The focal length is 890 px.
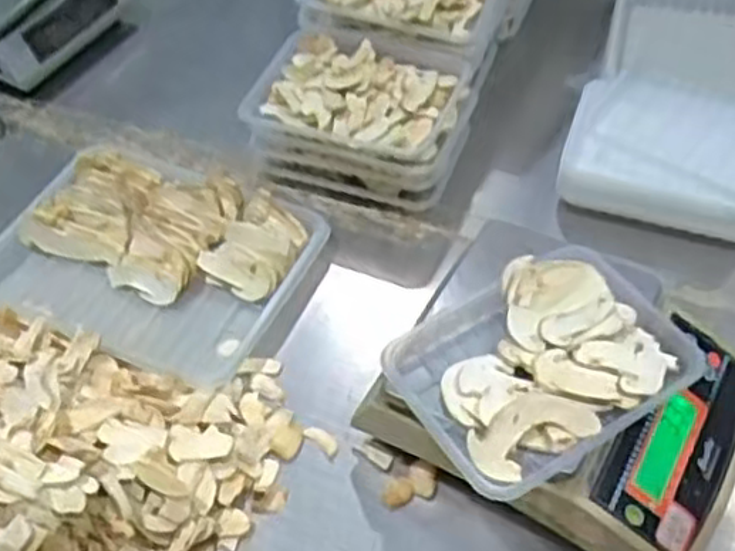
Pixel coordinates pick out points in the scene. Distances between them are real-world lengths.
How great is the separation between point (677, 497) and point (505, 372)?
146 millimetres

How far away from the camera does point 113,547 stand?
58.3 cm

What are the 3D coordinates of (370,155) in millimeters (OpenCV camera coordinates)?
(2, -102, 762)

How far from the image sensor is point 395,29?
2.647 ft

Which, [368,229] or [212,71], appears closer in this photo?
[368,229]

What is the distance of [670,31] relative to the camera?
99.5 cm

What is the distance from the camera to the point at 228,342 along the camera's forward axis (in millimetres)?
720

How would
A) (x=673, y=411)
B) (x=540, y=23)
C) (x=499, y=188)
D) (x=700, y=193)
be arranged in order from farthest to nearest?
(x=540, y=23) > (x=499, y=188) > (x=700, y=193) > (x=673, y=411)

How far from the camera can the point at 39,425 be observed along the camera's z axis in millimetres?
573

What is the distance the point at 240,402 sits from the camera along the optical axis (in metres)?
0.687

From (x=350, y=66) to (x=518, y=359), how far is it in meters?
0.353

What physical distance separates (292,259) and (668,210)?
12.83 inches

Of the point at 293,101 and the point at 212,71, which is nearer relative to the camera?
the point at 293,101

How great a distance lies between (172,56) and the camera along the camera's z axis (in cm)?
96.1

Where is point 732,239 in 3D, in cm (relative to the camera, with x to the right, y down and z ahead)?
(31.4, -3.1, 77.0)

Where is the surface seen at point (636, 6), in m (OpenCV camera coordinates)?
(0.293, -0.294, 0.989)

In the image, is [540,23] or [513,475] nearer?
[513,475]

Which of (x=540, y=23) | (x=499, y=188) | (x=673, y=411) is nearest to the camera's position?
(x=673, y=411)

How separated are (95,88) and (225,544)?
547mm

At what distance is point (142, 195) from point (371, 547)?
376 mm

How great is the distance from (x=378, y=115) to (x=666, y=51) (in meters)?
0.416

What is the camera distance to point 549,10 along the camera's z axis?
3.537 feet

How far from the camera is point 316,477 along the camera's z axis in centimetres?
65.4
